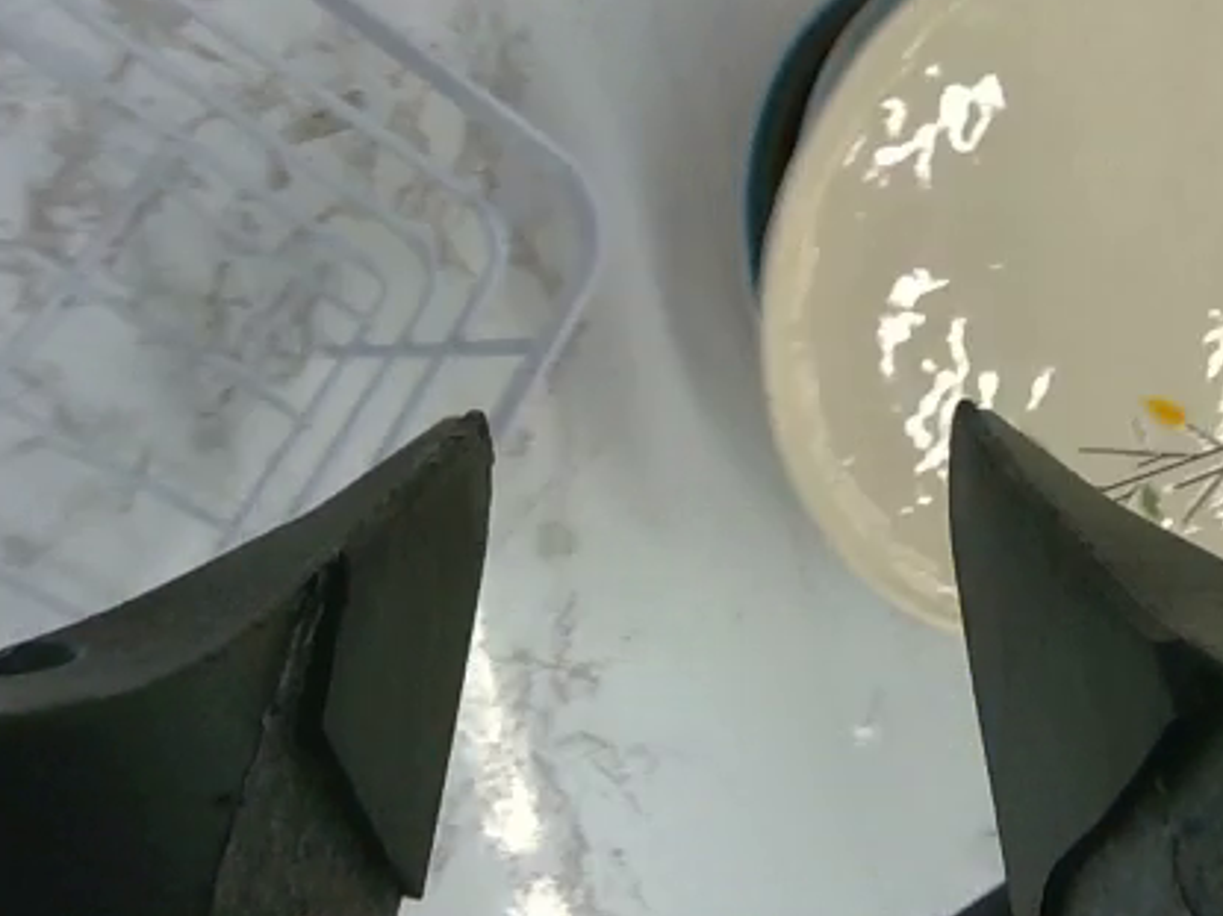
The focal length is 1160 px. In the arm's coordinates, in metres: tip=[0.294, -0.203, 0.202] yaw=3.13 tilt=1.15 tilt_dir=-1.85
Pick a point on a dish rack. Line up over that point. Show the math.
Dish rack: pixel (145, 237)
Where the gripper would land: (362, 491)
Gap right in the image ≈ -0.059 m
Gap up in the image ≈ 0.062 m
Image right, in the arm's axes = (cos(yaw), sin(yaw)) = (cos(3.13), sin(3.13)) = (-1.000, 0.012)
Image up, in the arm's axes = (-sin(yaw), cos(yaw)) = (-0.012, -1.000)
Move = gap right × image right + gap up × image up = -0.059 × (-1.000, 0.012) + 0.062 × (-0.012, -1.000) = (0.058, -0.063) m
Target = tip + move = (0.294, -0.203) + (0.058, -0.063) = (0.352, -0.266) m
Distance to move = √(0.058² + (-0.063)²) = 0.086 m
Lined up to begin with (within 0.02 m)? 0.086 ≥ 0.02, so no
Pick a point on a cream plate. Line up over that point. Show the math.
Cream plate: pixel (1141, 189)
Where the gripper would land: (362, 491)
Gap right in the image ≈ 0.147 m
Gap up in the image ≈ 0.069 m
Image right, in the arm's axes = (cos(yaw), sin(yaw)) = (cos(3.13), sin(3.13)) = (-1.000, 0.012)
Image up, in the arm's axes = (-sin(yaw), cos(yaw)) = (-0.012, -1.000)
Move = gap right × image right + gap up × image up = 0.147 × (-1.000, 0.012) + 0.069 × (-0.012, -1.000) = (-0.148, -0.067) m
Target = tip + move = (0.294, -0.203) + (-0.148, -0.067) = (0.146, -0.270) m
Distance to move = √((-0.148)² + (-0.067)²) = 0.162 m
Lined up to begin with (within 0.02 m)? 0.162 ≥ 0.02, so no
